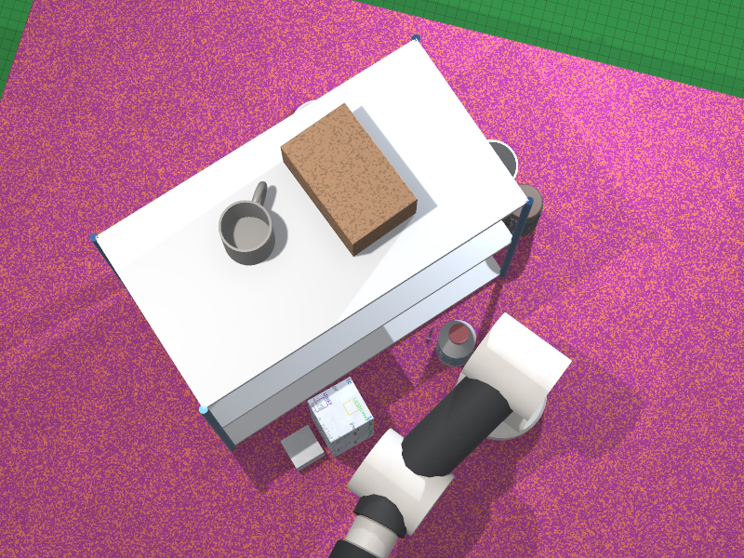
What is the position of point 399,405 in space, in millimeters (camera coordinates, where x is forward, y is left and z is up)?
(2518, -43, -197)

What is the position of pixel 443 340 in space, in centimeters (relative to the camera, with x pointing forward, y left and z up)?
(243.2, -10.7, -9.3)

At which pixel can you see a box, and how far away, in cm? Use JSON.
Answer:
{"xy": [341, 417], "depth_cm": 231.1}

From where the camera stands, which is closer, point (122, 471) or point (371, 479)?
point (371, 479)

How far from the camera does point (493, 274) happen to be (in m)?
2.55

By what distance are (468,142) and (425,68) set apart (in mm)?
118

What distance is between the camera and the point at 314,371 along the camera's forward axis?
251.9cm

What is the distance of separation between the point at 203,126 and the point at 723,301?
876 mm

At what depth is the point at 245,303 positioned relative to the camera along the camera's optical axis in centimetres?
210.1

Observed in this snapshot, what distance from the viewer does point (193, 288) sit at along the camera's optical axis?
6.908 feet

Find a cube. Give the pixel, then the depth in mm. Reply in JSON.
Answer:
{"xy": [302, 447], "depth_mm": 2456}

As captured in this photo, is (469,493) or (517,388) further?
(469,493)

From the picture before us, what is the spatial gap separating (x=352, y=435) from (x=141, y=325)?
16.15 inches

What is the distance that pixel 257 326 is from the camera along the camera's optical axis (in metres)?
2.10

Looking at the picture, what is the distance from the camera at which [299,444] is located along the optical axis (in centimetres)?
245.7

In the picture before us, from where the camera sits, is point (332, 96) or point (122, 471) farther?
point (122, 471)

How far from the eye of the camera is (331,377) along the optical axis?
251.7 centimetres

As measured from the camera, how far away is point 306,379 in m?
2.52

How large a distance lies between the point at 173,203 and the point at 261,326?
20.4 cm
